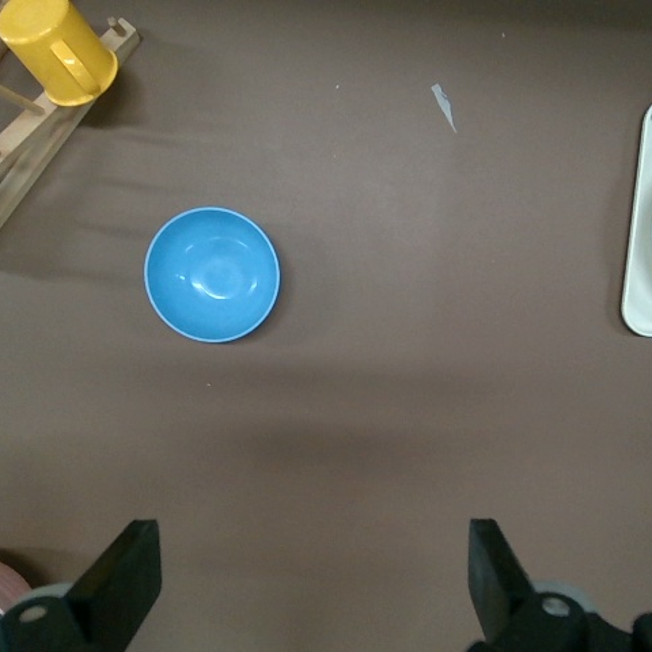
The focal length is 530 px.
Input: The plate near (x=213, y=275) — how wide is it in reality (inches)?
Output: 5.3
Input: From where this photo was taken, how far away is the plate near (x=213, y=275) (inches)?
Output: 22.3
